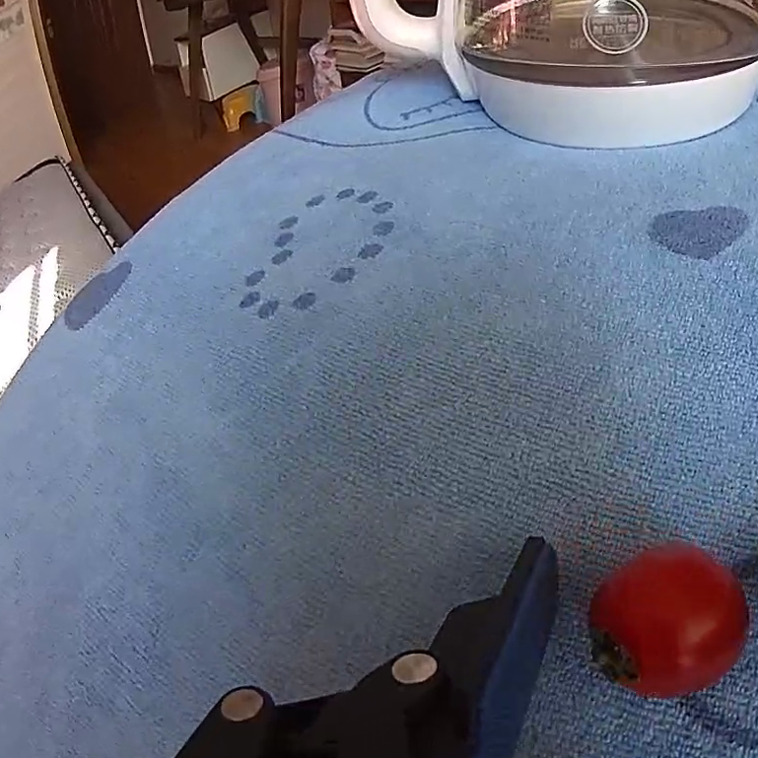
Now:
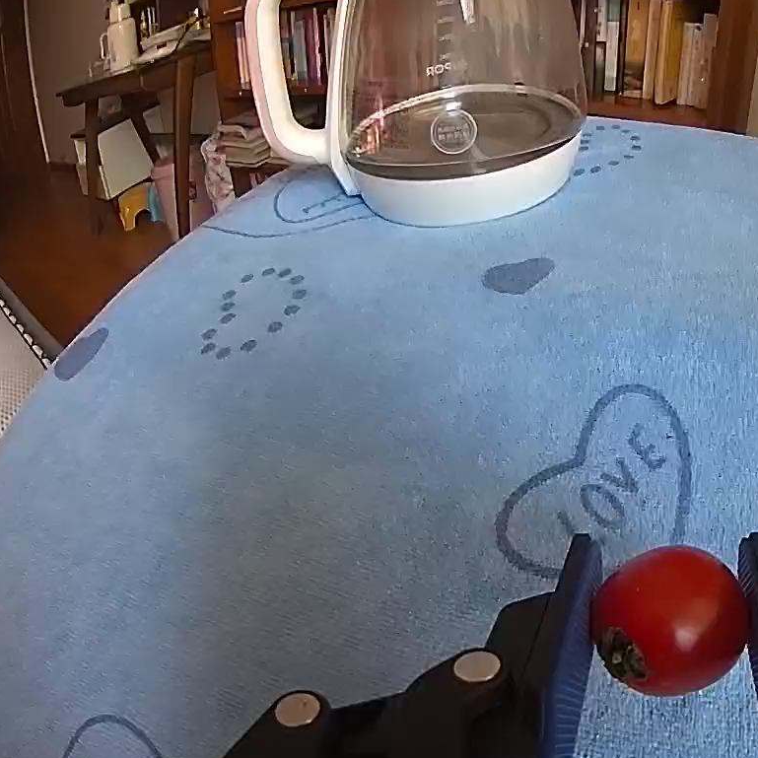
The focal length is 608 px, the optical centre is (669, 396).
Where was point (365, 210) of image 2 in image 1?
[483, 119]
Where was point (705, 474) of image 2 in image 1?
out of view
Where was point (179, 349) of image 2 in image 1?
[213, 298]
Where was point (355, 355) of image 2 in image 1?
[456, 330]
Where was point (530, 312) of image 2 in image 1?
[722, 290]
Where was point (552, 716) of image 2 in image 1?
on the gripper
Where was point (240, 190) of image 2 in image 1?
[349, 95]
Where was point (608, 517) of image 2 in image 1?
out of view
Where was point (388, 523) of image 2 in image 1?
hidden
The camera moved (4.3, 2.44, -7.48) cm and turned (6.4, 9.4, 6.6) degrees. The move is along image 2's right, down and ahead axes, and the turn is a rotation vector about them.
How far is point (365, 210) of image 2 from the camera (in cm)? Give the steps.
In image 1: (483, 119)
Lens distortion: too large to triangulate
Depth ~ 31.5 cm
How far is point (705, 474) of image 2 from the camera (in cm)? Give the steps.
In image 1: out of view, so can't triangulate
Depth ~ 20.6 cm
